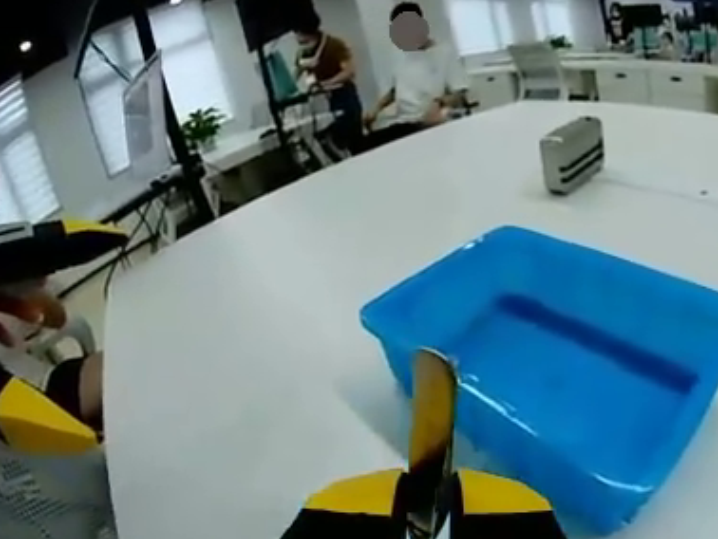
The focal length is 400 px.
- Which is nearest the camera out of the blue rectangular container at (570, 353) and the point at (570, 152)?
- the blue rectangular container
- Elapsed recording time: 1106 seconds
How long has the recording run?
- The recording has run for 1106 seconds.
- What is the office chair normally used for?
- Sitting on
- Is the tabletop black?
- No, the tabletop is white.
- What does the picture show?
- A yellow and black gripper holds a shiny metal object over a white table with a blue plastic bin and a small grey object, with people in an office behind.
